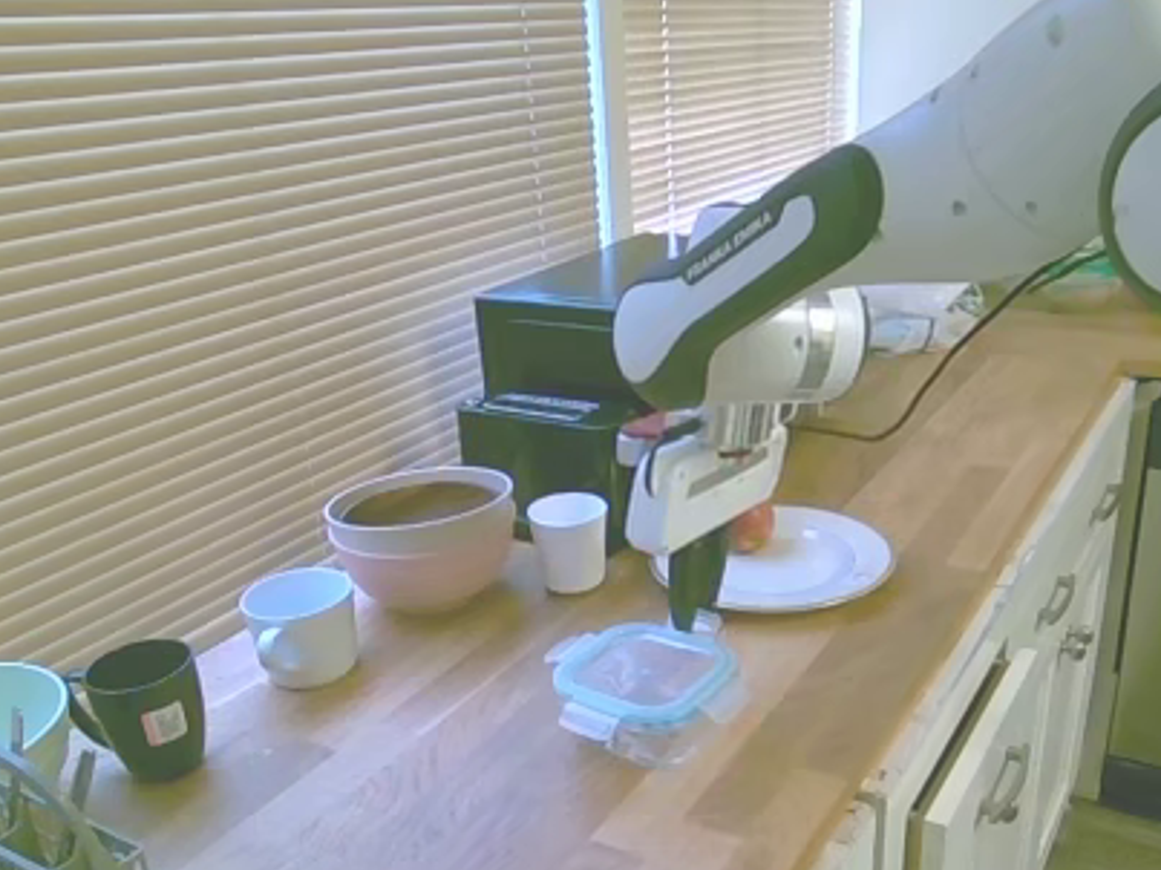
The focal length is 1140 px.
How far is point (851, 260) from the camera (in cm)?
60.5
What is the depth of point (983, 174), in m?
0.547
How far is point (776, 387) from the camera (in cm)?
76.6
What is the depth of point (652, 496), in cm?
85.2
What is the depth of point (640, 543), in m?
0.868
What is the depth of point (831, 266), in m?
0.612
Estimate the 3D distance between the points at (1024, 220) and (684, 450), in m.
0.356
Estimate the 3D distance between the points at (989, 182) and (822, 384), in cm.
24.2
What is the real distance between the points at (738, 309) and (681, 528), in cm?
24.4
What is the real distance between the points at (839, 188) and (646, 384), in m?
0.197
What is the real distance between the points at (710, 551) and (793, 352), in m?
0.237
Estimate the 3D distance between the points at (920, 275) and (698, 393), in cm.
18.0
